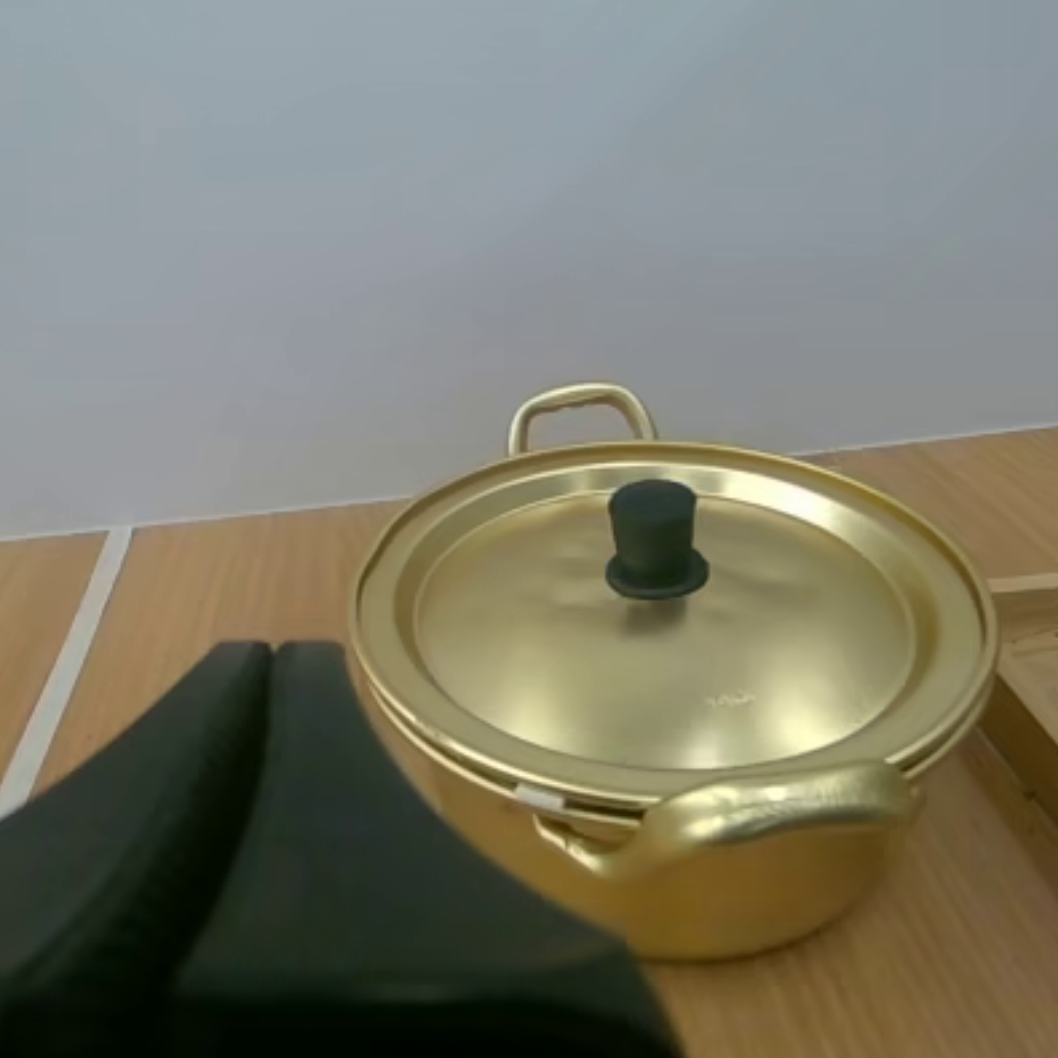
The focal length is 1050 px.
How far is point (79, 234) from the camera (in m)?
0.456
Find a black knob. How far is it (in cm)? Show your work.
Location: (657, 545)
Endpoints: (657, 480), (657, 598)
Size in the image = 598 − 480 = 118 px
Real size ≈ 3.2 cm
Distance = focal length × real size ÷ size in the image = 1050 × 3.2 ÷ 118 = 28.5 cm
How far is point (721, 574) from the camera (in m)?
0.286
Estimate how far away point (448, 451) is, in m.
0.502
